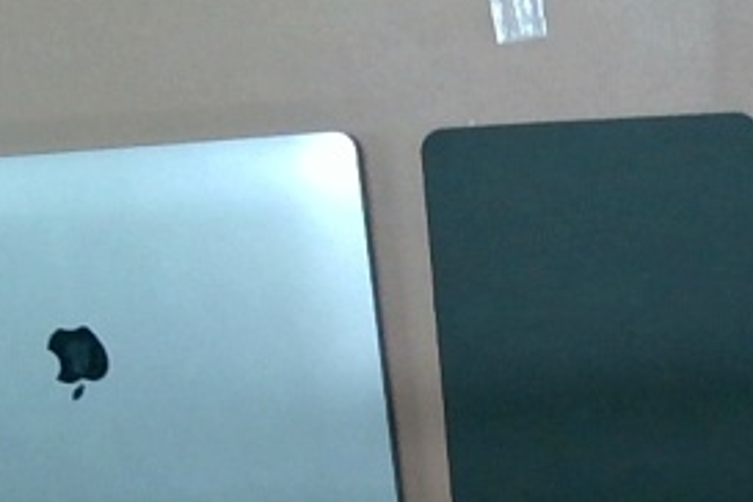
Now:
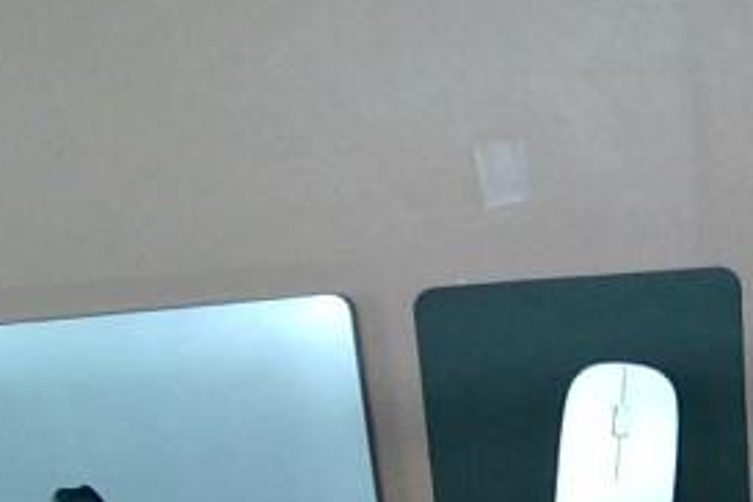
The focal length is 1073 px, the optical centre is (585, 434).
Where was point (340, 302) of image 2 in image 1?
[346, 140]
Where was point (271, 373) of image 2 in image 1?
[274, 214]
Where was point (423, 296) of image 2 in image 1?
[432, 137]
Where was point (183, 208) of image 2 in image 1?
[186, 38]
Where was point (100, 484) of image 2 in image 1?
[98, 326]
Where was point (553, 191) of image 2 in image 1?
[567, 29]
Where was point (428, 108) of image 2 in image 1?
out of view
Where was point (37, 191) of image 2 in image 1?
[35, 18]
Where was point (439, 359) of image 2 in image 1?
[447, 205]
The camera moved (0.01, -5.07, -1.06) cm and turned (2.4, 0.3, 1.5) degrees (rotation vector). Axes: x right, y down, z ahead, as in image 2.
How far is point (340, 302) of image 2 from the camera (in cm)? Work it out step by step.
In image 1: (346, 140)
Lens distortion: small
Without the rotation = (346, 140) rotated by (-2.4, -0.3, -1.5) degrees = (336, 194)
Shift in y = 194 - 302 = -108 px
Pixels from centre = 194 - 434 = -240 px
Depth = (focal length * move down - pixels from centre * move ahead) / shift = (1073 * (-5.07) - (-240) * (-1.06)) / (-108) = (-5440.11 - 254.4) / (-108) = -5694.51 / (-108) = 52.7 cm
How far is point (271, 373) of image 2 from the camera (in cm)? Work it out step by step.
In image 1: (274, 214)
Lens distortion: small
Without the rotation = (274, 214) rotated by (-2.4, -0.3, -1.5) degrees = (265, 268)
Shift in y = 268 - 373 = -105 px
Pixels from centre = 268 - 434 = -166 px
Depth = (focal length * move down - pixels from centre * move ahead) / shift = (1073 * (-5.07) - (-166) * (-1.06)) / (-105) = (-5440.11 - 175.96) / (-105) = -5616.07 / (-105) = 53.5 cm
